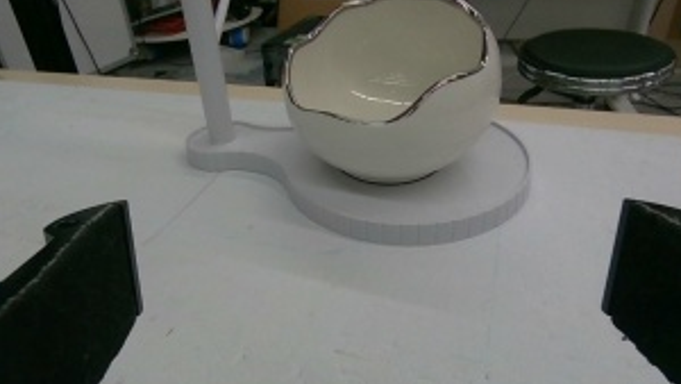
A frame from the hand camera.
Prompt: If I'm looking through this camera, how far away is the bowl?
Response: 0.358 m

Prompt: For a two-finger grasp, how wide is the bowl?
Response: 0.127 m

